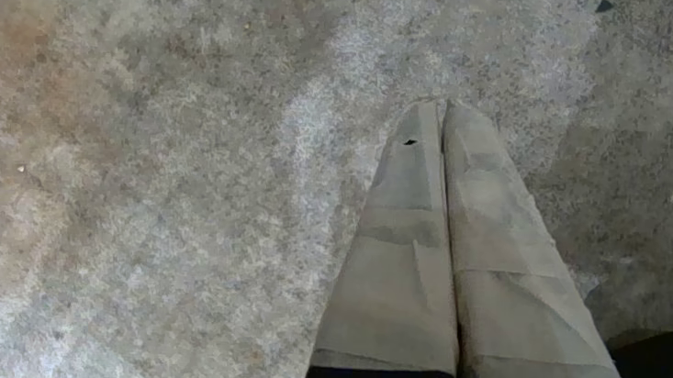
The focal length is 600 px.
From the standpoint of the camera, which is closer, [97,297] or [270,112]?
[270,112]

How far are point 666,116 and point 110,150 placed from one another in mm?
474

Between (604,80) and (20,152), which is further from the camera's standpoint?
(20,152)

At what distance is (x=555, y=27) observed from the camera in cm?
45.8

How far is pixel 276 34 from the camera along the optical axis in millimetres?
487

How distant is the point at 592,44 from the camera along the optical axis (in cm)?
45.8

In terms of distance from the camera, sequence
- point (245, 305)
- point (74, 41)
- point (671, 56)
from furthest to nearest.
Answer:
point (245, 305)
point (74, 41)
point (671, 56)

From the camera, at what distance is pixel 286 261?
1.777ft

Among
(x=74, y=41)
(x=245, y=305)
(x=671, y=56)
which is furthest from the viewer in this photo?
(x=245, y=305)

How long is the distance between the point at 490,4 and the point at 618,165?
17.4 centimetres

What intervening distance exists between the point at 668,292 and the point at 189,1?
483 millimetres

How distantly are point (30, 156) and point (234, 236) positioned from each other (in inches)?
7.58

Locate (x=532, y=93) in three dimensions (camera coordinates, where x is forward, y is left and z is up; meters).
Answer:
(0.475, -0.162, 0.079)

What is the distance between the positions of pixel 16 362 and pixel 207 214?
24.8 centimetres

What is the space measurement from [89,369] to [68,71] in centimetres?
28.4

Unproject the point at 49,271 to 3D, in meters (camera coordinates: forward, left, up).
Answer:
(0.572, 0.263, -0.075)

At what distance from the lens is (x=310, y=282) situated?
545 mm

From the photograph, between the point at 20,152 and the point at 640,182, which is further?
the point at 20,152

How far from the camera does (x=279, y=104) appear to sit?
0.503 metres

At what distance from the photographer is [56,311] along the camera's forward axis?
582 mm

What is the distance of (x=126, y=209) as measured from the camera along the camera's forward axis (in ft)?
1.791

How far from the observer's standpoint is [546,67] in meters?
0.468

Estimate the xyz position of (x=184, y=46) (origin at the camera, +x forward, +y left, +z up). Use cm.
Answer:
(49.8, 12.6, 11.9)
